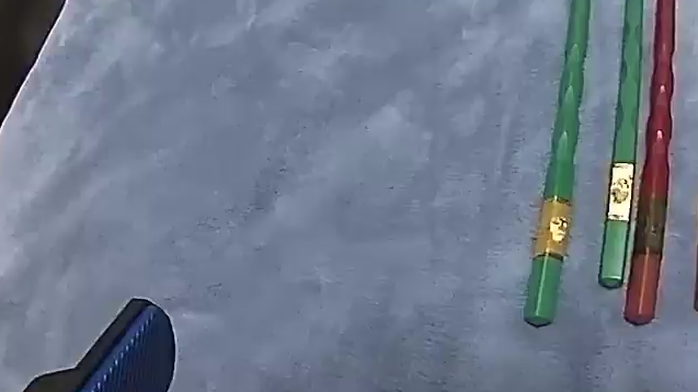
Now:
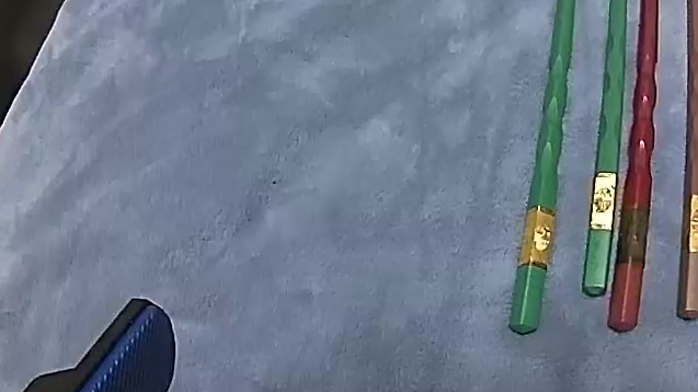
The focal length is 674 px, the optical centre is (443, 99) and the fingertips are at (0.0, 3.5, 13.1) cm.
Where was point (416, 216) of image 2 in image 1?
[426, 206]
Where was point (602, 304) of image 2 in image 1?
[618, 297]
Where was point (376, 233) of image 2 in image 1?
[385, 224]
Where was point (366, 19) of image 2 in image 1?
[375, 7]
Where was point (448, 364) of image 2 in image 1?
[460, 356]
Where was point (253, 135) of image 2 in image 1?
[260, 123]
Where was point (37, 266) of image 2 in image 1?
[42, 256]
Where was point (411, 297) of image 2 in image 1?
[421, 288]
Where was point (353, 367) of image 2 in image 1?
[361, 359]
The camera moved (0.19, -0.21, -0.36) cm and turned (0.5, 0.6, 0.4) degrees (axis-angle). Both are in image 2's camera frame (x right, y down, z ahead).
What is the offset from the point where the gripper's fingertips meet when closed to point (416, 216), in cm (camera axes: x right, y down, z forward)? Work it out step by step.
Same point in image 1: (426, 206)
Lens distortion: small
Without the rotation = (426, 206) rotated by (-0.5, -0.6, -0.4) degrees = (420, 212)
Disparity in x = 420 - 416 = 4 px, too small to triangulate
Depth ≈ 21.8 cm
Right of the camera = (x - centre x) · depth / focal length = (416 - 443) · 21.8 / 674 = -0.9 cm
Down from the camera = (y - centre y) · depth / focal length = (216 - 99) · 21.8 / 674 = 3.8 cm
Offset = (right, down, depth) - fingertips = (-0.9, 3.8, 21.8) - (0.0, 3.5, 13.1) = (-0.9, 0.3, 8.7) cm
Between the fingers? no
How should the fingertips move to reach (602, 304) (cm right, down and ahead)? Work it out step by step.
Same point in image 1: (618, 297)
Lens distortion: noticeable, but triangulation still works here
Without the rotation = (618, 297) rotated by (-0.5, -0.6, -0.4) degrees = (612, 302)
Disparity in x = 612 - 602 = 10 px
Pixels from centre = 612 - 443 = 169 px
Depth = (focal length · move right - pixels from centre · move ahead) / disparity = (674 · 0.19 - 169 · (-0.36)) / 10 = (128.06 - (-60.84)) / 10 = 188.9 / 10 = 18.9 cm
Right of the camera ≈ 4.7 cm
Down from the camera ≈ 6.1 cm
Offset = (right, down, depth) - fingertips = (4.7, 6.1, 18.9) - (0.0, 3.5, 13.1) = (4.7, 2.6, 5.8) cm
Between the fingers? no
